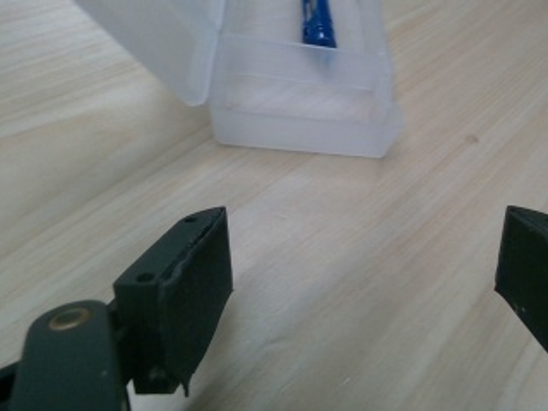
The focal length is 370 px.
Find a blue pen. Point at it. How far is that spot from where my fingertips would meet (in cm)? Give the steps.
Where the fingertips would meet: pixel (358, 230), depth ≈ 11.4 cm
Blue pen: pixel (317, 33), depth ≈ 17.8 cm
Forward = object depth − fingertip depth = 17.8 − 11.4 = 6.4 cm
Right of the fingertips ≈ -1.4 cm
Down from the fingertips ≈ -9.0 cm
Distance = √(forward² + right² + down²) = √(6.4² + (-1.4)² + (-9.0)²) = 11.1 cm
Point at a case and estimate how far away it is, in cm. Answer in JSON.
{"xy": [298, 96], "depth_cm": 16.7}
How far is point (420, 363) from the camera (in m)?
0.118
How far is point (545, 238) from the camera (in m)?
0.077
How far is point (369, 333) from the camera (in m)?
0.120
